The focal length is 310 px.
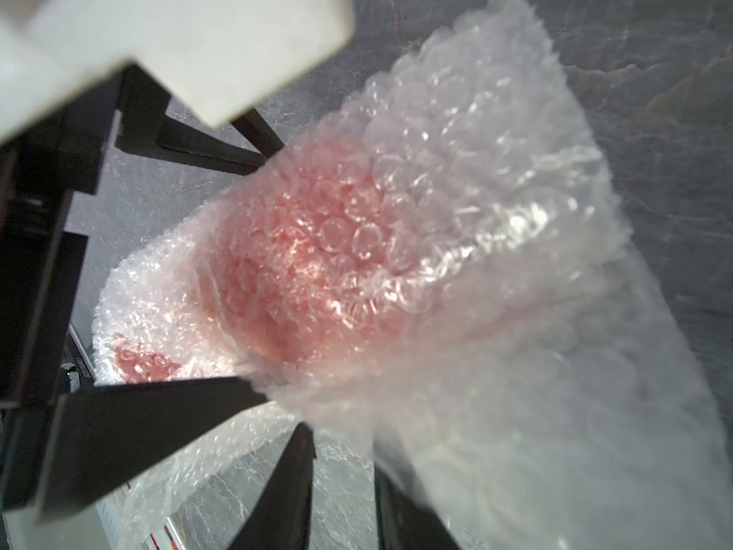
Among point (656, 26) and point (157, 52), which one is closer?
point (157, 52)

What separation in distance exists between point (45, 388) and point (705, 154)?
201 millimetres

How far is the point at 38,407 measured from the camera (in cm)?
6.4

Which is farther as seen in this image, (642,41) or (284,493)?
(642,41)

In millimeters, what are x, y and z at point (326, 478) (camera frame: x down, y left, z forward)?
(114, 25, 187)

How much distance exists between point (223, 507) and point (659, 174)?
1.049 feet

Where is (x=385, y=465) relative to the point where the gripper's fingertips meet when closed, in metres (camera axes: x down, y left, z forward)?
(-0.006, -0.012, -0.020)

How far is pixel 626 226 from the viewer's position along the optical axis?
120mm

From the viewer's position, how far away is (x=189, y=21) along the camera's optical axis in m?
0.038

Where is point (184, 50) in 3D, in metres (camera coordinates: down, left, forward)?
(-0.029, 0.026, 0.040)

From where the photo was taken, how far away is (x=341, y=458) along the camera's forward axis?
0.181 m

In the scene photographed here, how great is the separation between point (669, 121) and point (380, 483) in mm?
144

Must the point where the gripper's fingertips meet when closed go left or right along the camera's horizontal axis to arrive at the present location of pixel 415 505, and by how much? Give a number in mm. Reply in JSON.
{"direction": "right", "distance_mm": 18}

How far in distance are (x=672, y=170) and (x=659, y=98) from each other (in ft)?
0.080

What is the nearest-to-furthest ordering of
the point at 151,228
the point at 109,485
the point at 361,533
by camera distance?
the point at 109,485
the point at 361,533
the point at 151,228

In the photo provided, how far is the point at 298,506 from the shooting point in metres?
0.068

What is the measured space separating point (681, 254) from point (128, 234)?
42.7 cm

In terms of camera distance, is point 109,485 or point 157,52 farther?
point 109,485

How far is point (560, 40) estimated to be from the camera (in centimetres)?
12.8

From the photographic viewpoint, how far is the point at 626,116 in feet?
0.393

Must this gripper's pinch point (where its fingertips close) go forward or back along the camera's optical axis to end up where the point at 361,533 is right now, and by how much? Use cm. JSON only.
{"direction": "forward", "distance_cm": 7.9}

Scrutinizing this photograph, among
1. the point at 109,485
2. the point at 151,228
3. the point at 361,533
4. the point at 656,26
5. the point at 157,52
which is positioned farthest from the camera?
the point at 151,228

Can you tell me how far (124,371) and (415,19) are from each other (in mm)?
212

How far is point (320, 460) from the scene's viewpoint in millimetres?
189

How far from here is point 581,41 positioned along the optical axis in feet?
0.412

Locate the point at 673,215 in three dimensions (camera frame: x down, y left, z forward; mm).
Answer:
(-19, -104, 114)

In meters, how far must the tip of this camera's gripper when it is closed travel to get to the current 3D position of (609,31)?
0.167
